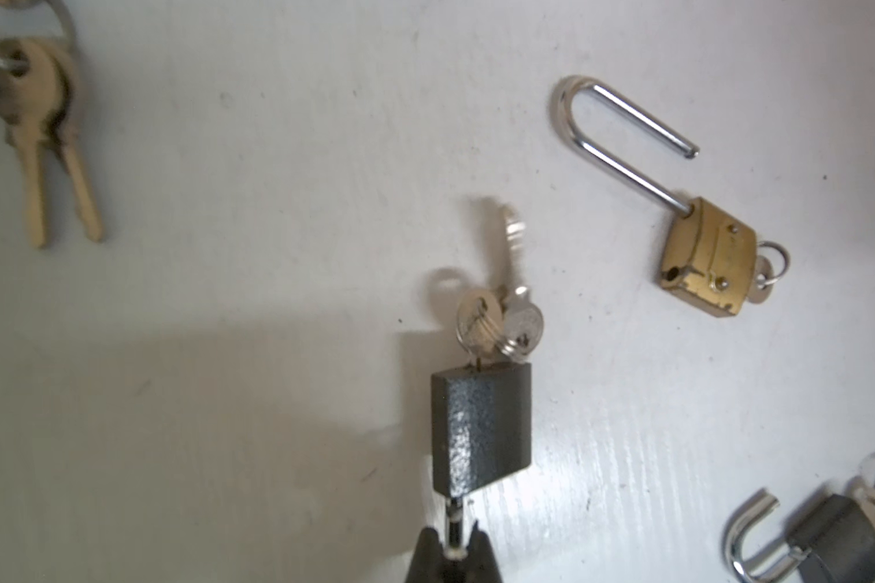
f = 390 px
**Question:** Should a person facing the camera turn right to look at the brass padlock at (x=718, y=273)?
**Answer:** no

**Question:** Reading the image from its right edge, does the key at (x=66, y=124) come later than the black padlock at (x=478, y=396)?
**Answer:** yes

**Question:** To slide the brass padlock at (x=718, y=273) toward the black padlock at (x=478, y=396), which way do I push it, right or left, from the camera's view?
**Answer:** left

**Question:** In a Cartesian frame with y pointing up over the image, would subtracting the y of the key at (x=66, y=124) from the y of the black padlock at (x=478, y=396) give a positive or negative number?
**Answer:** negative

